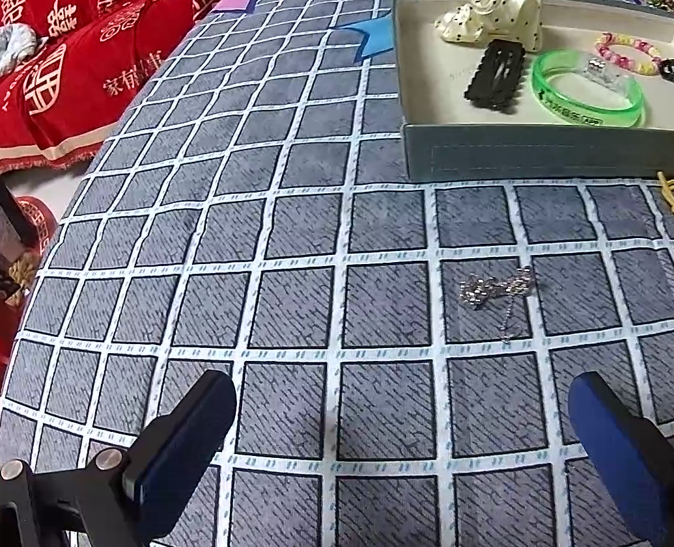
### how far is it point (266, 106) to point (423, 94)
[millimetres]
Around 106mm.

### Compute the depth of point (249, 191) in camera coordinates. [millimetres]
About 208mm from the camera.

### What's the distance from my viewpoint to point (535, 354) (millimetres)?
Approximately 134mm.

